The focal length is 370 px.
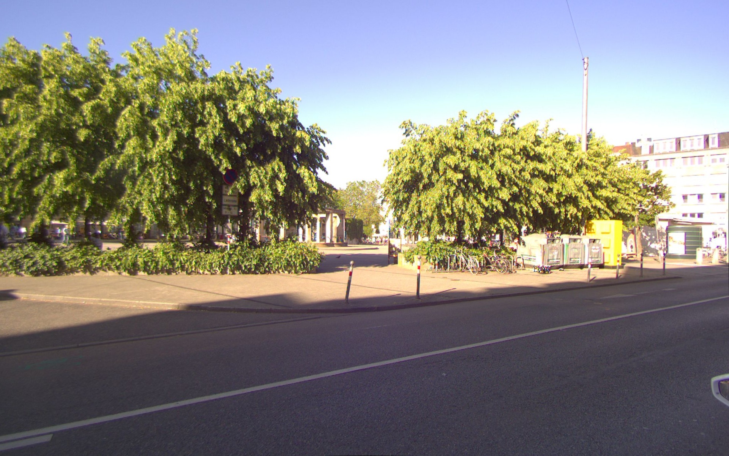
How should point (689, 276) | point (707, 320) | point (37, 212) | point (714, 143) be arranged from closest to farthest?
point (707, 320)
point (37, 212)
point (689, 276)
point (714, 143)

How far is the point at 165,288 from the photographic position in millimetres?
9779

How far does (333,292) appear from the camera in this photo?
983 cm

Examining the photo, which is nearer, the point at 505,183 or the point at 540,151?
the point at 505,183

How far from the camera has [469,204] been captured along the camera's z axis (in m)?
16.1

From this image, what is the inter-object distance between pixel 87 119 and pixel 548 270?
17.6 meters

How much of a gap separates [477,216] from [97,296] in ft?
42.9

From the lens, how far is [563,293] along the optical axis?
423 inches

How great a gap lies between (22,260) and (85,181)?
3180 millimetres

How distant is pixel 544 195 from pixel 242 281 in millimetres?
13646

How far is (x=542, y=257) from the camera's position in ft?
55.8

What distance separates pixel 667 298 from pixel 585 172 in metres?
11.3

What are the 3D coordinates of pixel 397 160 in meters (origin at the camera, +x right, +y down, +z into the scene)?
(1.44, -3.22, 17.77)

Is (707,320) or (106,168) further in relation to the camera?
(106,168)

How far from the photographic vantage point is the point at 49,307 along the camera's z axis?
768cm

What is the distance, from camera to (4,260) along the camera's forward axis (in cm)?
1156

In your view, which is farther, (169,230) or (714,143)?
(714,143)

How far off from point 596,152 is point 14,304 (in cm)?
2532

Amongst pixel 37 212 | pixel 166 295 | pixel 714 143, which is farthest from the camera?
pixel 714 143

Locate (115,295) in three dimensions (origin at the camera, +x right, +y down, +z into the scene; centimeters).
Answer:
(-581, 143, 863)

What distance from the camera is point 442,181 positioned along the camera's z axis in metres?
15.6

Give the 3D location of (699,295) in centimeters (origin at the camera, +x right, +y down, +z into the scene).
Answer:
(878, 164, 989)

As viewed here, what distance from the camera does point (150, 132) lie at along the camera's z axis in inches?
480
